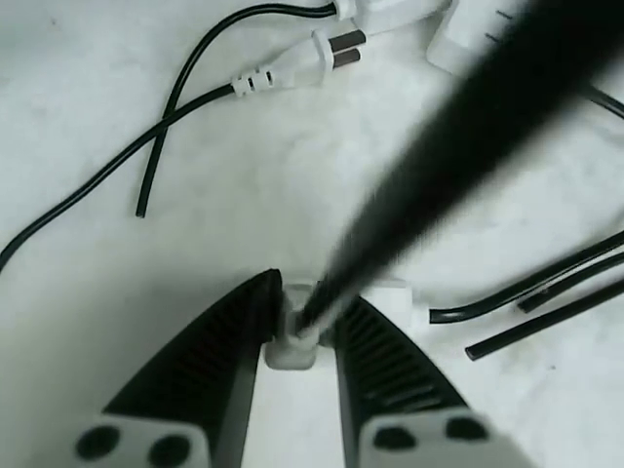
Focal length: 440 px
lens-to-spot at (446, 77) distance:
15.9 cm
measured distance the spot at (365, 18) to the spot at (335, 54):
1.7 cm
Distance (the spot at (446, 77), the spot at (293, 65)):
5.5 cm
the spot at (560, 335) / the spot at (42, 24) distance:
20.2 cm
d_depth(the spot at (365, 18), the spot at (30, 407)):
2.1 cm
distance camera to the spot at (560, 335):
15.1 cm
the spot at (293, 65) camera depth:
15.0 cm
